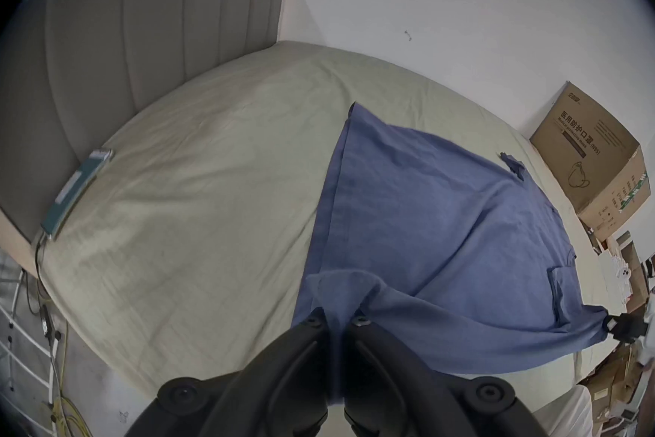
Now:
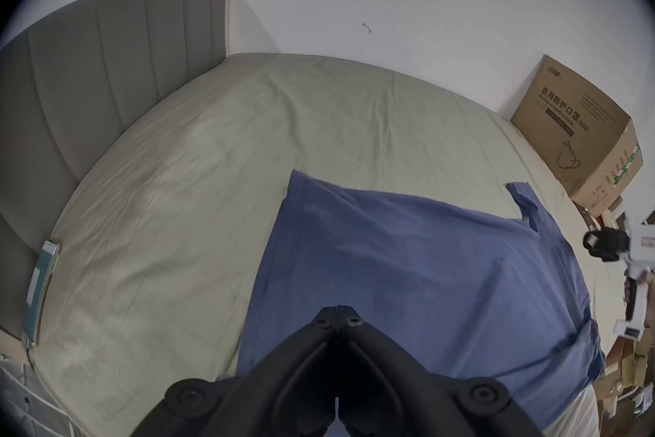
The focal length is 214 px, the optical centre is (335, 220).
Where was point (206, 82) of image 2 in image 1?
[264, 57]
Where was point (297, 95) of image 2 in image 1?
[347, 80]
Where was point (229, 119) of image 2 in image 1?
[291, 85]
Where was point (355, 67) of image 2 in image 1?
[394, 69]
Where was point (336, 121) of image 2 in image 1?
[381, 104]
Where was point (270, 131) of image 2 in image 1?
[328, 100]
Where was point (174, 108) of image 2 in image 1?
[237, 71]
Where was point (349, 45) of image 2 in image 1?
[390, 49]
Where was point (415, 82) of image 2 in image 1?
[445, 90]
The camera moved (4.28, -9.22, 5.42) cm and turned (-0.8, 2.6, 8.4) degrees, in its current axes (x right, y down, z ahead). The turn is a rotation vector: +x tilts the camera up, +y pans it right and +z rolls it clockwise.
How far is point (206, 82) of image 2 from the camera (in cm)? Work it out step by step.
In image 1: (264, 57)
Lens distortion: too large to triangulate
Estimated depth ≈ 45.5 cm
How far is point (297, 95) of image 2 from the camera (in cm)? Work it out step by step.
In image 1: (347, 80)
Lens distortion: too large to triangulate
Estimated depth ≈ 42.8 cm
